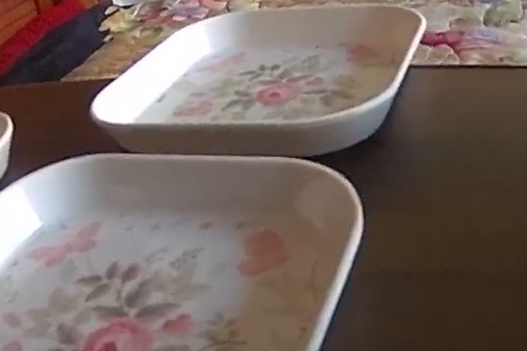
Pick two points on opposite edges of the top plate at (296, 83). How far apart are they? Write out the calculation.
Real size ≈ 14.2 cm
Edges: (115, 80), (401, 80)
Size in the image = 401 − 115 = 286 px
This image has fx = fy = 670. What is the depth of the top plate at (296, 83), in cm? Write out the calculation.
Depth = focal length × real size ÷ size in the image = 670 × 14.2 ÷ 286 = 33.3 cm
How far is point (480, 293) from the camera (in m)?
0.188
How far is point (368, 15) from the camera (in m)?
0.351
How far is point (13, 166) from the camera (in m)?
0.316
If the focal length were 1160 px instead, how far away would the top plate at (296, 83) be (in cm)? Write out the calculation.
Depth = focal length × real size ÷ size in the image = 1160 × 14.2 ÷ 286 = 57.6 cm
